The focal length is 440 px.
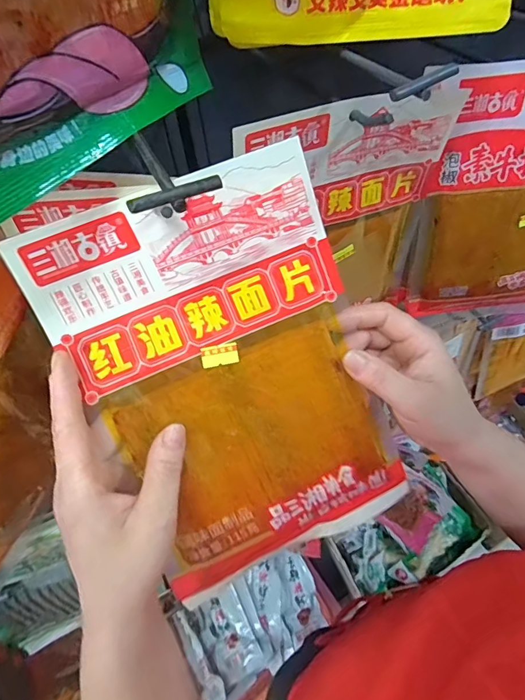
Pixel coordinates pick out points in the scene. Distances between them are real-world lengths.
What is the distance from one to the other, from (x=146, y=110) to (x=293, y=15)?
0.100 meters

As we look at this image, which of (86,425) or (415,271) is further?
(415,271)

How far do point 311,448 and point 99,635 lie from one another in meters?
0.152

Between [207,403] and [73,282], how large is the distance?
108 mm

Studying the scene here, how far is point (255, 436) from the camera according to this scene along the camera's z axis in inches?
11.88

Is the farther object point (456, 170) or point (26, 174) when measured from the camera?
point (456, 170)

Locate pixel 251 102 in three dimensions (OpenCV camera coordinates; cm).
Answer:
(-1.3, -28.5, 47.4)

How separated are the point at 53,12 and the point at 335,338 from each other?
0.225 m

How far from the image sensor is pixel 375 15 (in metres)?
0.233

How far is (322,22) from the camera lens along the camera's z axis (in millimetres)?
228

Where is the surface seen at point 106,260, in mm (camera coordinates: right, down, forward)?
(-90, -54, 262)

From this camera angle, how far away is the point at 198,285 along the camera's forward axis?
27.6 centimetres

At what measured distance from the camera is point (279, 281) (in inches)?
11.00

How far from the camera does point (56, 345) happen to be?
27.5cm

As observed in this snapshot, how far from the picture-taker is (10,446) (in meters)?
0.351

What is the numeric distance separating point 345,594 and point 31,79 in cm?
114.8

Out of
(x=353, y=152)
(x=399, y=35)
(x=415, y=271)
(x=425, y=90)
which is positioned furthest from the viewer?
(x=415, y=271)

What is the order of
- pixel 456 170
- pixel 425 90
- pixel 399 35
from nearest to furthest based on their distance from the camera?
pixel 425 90, pixel 399 35, pixel 456 170

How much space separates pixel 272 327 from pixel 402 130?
0.572 ft

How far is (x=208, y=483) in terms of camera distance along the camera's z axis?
0.305m

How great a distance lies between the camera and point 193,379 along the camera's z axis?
0.939 feet

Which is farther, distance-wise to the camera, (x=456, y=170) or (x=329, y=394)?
(x=456, y=170)

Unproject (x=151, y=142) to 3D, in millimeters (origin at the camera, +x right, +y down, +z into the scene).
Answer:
(-133, -252, 516)
